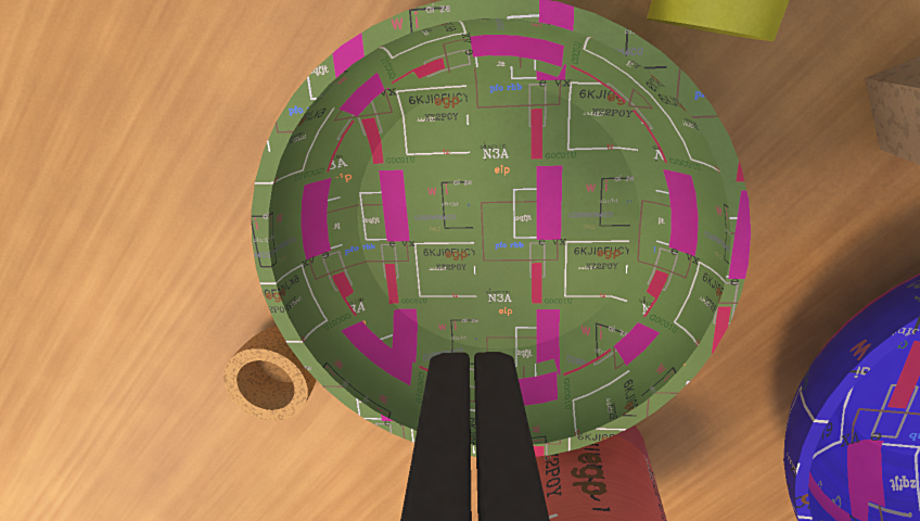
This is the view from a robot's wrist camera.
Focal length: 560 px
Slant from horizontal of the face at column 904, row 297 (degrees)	76
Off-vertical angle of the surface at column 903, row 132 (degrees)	0
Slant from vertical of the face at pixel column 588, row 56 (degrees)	29
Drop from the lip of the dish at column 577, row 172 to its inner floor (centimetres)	3.1
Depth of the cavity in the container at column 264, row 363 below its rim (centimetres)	1.6
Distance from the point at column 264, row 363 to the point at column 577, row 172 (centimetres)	13.8
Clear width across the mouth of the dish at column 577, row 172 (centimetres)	12.6
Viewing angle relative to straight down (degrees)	24
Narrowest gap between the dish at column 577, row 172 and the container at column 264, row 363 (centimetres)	1.8
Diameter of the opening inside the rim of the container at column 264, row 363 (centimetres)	2.1
